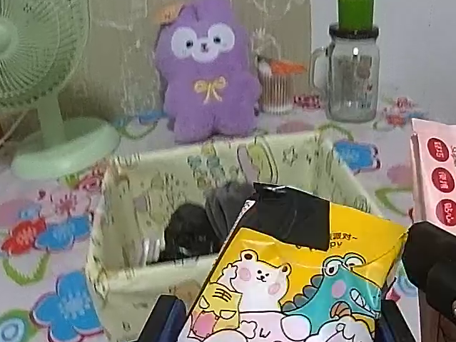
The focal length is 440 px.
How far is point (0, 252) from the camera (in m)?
0.41
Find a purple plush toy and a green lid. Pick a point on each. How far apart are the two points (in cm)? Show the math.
Purple plush toy: at (207, 69), depth: about 58.2 cm
Green lid: at (356, 11), depth: about 56.2 cm
Gap in the image plane: about 22.0 cm
Depth gap = 58.2 - 56.2 = 2.0 cm
Total distance = sqrt(gap in the image plane^2 + depth gap^2) = sqrt(22.0^2 + 2.0^2) = 22.1 cm
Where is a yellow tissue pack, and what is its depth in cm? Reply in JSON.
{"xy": [291, 330], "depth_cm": 10.0}
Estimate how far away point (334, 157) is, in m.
0.36
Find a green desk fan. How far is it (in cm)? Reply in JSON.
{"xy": [13, 51], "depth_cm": 40.8}
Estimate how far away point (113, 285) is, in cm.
24.1
